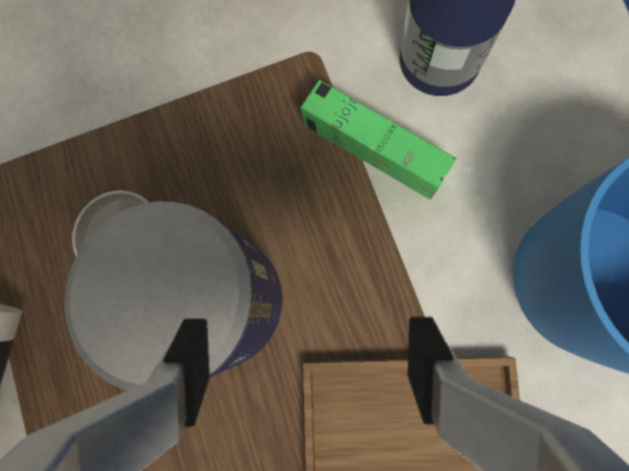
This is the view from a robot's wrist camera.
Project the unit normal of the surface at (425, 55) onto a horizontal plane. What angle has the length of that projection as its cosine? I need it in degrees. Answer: Approximately 0°.
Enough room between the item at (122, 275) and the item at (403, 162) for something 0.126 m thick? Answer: No.
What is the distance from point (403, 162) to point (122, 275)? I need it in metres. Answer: Approximately 0.154 m.
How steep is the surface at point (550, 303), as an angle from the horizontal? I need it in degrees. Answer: Approximately 87°.
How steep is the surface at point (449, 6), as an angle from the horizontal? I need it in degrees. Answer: Approximately 61°.
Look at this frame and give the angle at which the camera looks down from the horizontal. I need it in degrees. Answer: Approximately 81°.
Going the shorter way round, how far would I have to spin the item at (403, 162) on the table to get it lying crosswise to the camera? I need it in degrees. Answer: Approximately 33°.
